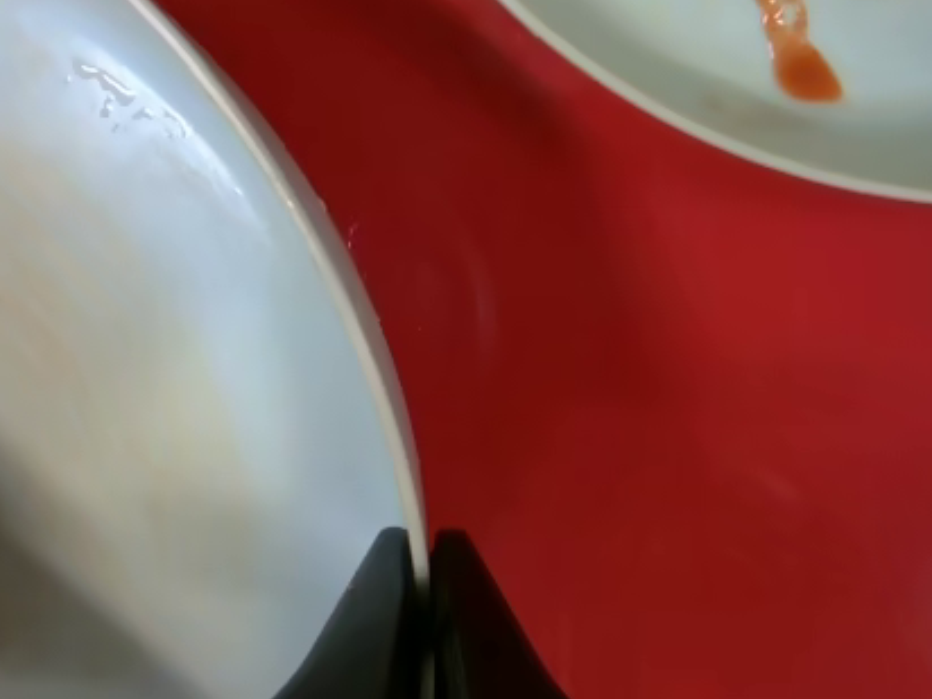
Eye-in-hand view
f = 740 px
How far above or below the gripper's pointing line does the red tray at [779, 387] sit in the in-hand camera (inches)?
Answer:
Up 0.3 inches.
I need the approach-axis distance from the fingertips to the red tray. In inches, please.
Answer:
1.1 inches.
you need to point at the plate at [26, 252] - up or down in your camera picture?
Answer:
Up.
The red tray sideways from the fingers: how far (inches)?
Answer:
Right 2.3 inches.
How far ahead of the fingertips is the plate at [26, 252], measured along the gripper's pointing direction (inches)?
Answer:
1.2 inches.
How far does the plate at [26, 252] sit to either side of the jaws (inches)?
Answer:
Left 2.4 inches.
